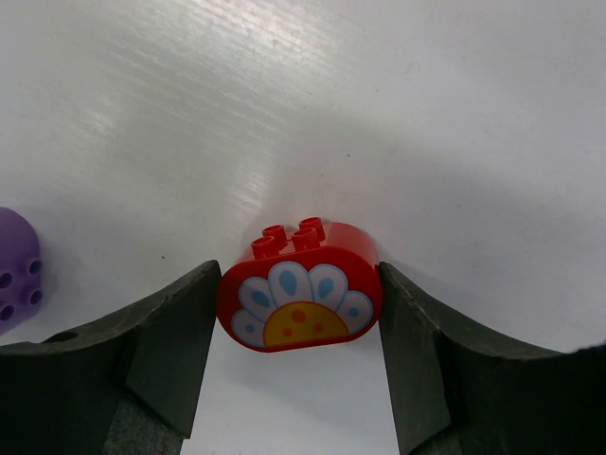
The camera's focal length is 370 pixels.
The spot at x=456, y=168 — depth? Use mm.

153 millimeters

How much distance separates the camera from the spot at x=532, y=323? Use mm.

168 millimeters

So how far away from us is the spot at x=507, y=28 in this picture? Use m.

0.139 meters

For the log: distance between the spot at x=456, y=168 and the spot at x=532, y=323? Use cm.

8.1 centimeters

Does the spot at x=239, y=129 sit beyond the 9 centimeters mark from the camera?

yes

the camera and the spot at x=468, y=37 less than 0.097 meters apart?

no

